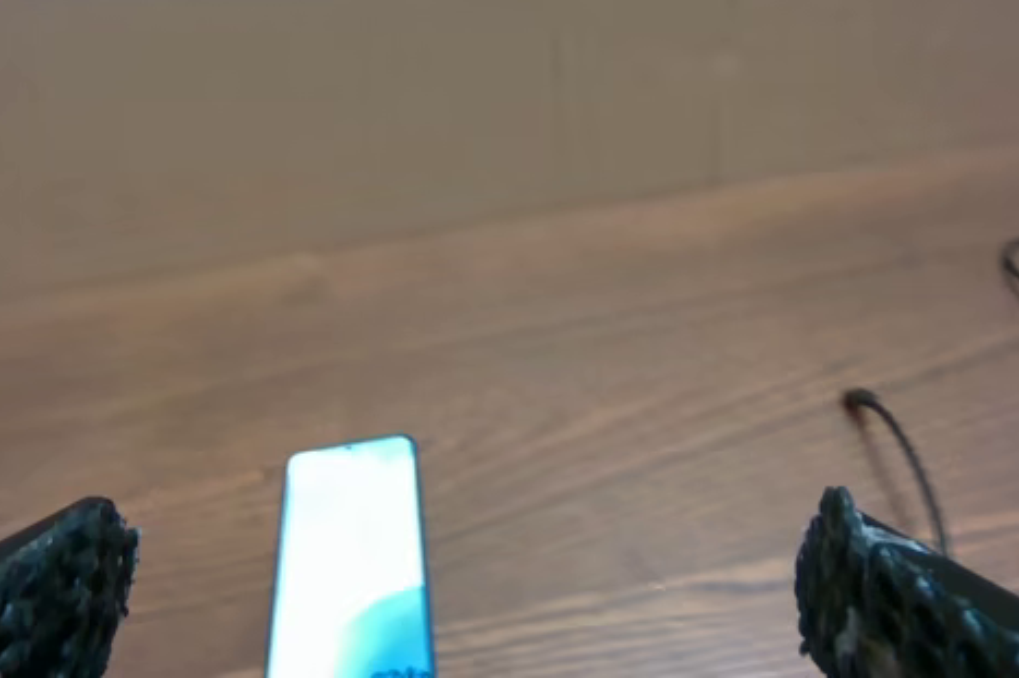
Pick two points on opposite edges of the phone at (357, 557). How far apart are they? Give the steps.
True size ≈ 7.6 cm
Edges: (278, 557), (424, 557)
Size in the image = 424 − 278 = 146 px
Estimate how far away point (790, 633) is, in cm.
31.1
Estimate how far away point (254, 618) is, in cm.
34.3
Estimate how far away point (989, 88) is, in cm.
65.7
